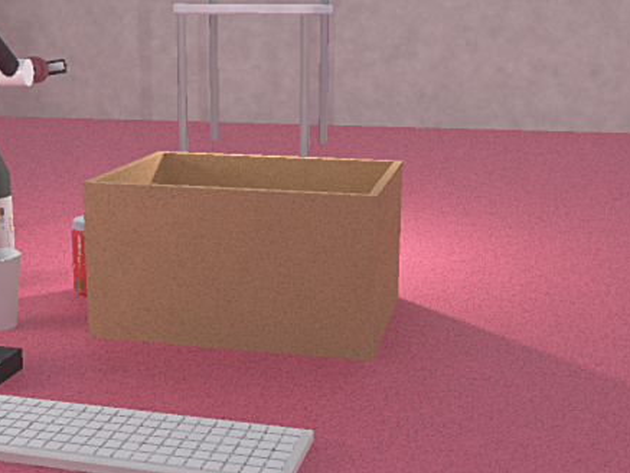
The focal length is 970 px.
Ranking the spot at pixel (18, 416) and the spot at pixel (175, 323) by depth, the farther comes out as the spot at pixel (175, 323).
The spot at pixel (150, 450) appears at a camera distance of 0.975 meters.
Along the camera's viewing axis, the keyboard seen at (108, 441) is 0.992 meters out.
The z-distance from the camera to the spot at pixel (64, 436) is 1.004 meters.
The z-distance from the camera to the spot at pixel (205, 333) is 1.320 meters.
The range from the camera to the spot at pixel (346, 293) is 1.268 meters.
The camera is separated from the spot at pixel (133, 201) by 1.297 meters.
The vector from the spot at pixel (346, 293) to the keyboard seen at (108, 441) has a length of 0.398 meters.
